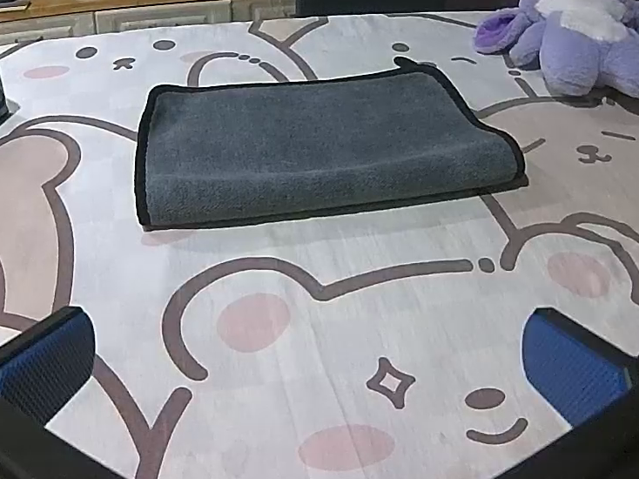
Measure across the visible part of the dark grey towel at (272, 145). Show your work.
Real size: about 29.4 cm
Edges: (136, 161), (480, 123)
Size in the image = sqrt((480 - 136)^2 + (161 - 123)^2) = 346 px
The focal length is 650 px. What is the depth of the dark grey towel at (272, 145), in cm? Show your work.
Distance from the camera = focal length * real size / size in the image = 650 * 29.4 / 346 = 55.2 cm
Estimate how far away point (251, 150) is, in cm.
51.7
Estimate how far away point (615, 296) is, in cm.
40.7
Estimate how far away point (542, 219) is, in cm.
47.5
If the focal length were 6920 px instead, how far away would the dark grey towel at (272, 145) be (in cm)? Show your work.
Distance from the camera = focal length * real size / size in the image = 6920 * 29.4 / 346 = 588.0 cm
